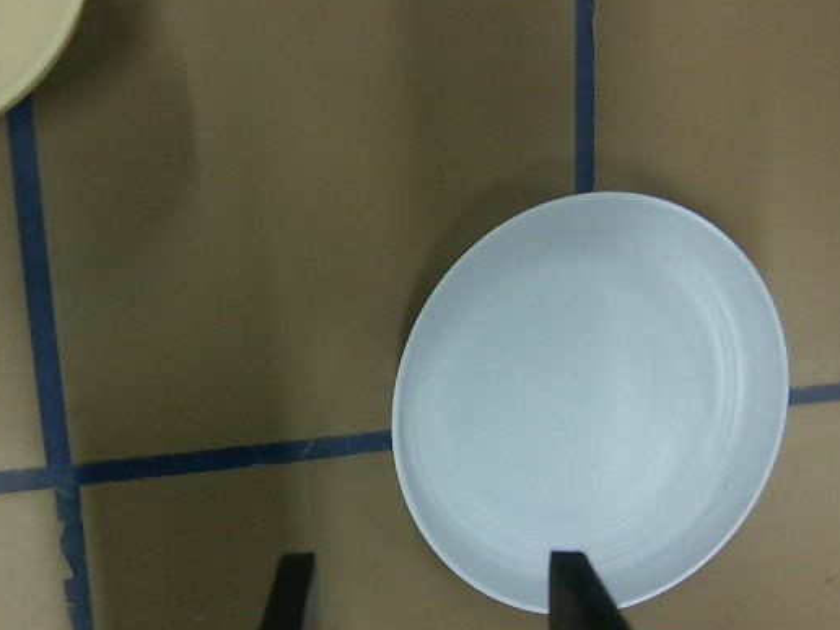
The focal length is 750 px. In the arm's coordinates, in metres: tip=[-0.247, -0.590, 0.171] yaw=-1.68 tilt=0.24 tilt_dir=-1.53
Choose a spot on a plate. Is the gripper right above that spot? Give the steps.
Plate: pixel (591, 389)
Going straight down, the gripper lands at: (307, 421)
Gap right in the picture ≈ 0.139 m
Gap up in the picture ≈ 0.007 m
Picture right, in the arm's axes = (cos(yaw), sin(yaw)) = (cos(-1.68), sin(-1.68)) = (-0.109, -0.994)
Picture up, in the arm's axes = (-sin(yaw), cos(yaw)) = (0.994, -0.109)
Move = gap right × picture right + gap up × picture up = 0.139 × (-0.109, -0.994) + 0.007 × (0.994, -0.109) = (-0.008, -0.139) m
New position = tip + move = (-0.247, -0.590) + (-0.008, -0.139) = (-0.255, -0.729) m
Distance to move = √((-0.008)² + (-0.139)²) = 0.139 m
Lined up (within 0.02 m)? 0.139 ≥ 0.02, so no
